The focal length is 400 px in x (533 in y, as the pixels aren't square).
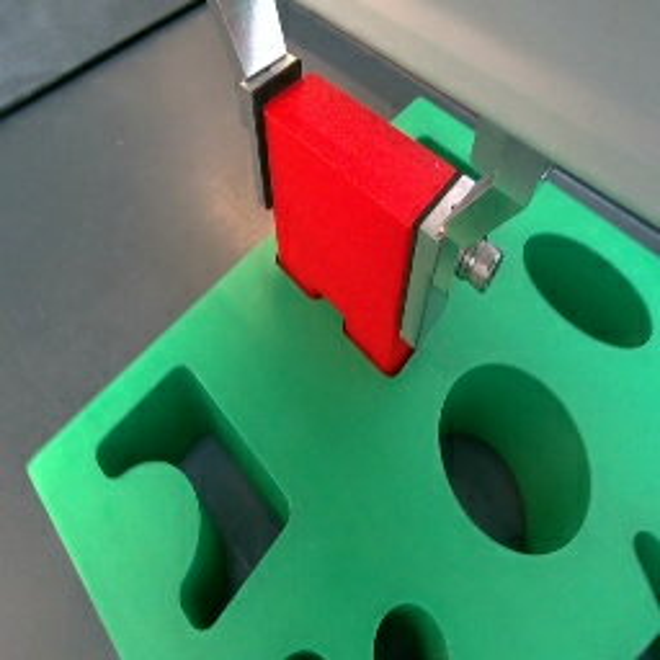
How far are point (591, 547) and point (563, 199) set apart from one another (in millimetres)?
126

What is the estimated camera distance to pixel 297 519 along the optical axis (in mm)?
128

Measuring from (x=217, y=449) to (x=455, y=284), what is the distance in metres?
0.120

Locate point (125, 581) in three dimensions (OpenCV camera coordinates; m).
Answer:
(-0.059, 0.056, 0.119)

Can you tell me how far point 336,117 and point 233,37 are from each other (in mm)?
37

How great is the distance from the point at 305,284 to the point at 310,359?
2.6cm

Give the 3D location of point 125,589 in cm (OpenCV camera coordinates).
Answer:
(-5.9, 5.8, 11.8)

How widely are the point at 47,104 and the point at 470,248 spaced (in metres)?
0.331

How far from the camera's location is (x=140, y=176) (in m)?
0.269

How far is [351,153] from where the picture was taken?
0.398 ft

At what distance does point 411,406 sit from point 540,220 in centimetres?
10.2

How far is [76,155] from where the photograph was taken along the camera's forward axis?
0.907 feet

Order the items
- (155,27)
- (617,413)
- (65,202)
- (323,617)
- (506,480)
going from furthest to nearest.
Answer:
(155,27), (65,202), (506,480), (617,413), (323,617)

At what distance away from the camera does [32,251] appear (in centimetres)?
23.9

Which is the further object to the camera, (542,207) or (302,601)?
(542,207)

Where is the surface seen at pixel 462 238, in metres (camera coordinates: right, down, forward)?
(0.037, -0.018, 0.106)

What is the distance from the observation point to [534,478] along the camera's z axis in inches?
6.74

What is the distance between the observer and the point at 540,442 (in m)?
0.164

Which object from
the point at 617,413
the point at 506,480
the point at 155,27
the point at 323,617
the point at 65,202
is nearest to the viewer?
the point at 323,617

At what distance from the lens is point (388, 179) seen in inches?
4.57

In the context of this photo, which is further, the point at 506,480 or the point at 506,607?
the point at 506,480

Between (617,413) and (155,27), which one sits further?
(155,27)

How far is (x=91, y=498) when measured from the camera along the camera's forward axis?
0.129 m
